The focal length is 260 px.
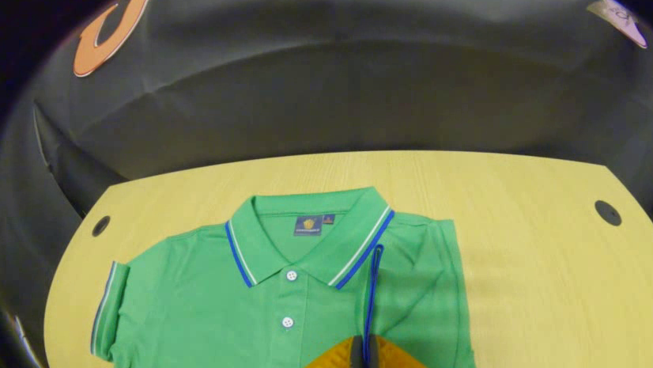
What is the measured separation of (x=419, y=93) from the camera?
1.017ft

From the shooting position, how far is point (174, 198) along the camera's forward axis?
0.363m

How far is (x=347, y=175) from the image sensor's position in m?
0.338

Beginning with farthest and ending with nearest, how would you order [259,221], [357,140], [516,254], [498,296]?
1. [357,140]
2. [259,221]
3. [516,254]
4. [498,296]

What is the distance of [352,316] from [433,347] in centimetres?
6.9

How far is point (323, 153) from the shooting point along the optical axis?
39.8cm

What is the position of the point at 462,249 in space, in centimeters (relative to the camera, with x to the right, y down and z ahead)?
(12.7, 6.6, 20.7)

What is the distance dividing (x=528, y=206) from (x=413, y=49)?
26.3cm

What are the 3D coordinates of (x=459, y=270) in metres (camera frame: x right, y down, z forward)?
(0.116, 0.082, 0.188)

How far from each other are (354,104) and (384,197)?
15.3 centimetres

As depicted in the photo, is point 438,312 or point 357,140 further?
point 357,140

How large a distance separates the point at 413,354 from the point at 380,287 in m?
0.071

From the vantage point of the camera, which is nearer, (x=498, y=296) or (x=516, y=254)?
(x=498, y=296)

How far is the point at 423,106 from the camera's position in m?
0.322

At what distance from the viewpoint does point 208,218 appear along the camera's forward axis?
304 mm

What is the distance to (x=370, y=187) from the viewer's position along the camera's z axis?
29.0cm

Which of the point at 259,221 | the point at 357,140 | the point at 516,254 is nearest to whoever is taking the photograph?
the point at 516,254

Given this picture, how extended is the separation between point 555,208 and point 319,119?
0.349 metres

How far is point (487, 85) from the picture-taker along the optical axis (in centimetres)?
27.7

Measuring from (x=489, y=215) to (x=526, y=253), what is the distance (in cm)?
6.6

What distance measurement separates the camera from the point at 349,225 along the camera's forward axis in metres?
0.249

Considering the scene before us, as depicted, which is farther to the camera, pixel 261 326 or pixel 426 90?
pixel 426 90

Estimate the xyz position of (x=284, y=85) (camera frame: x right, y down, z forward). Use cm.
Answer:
(-6.1, -15.4, 32.6)
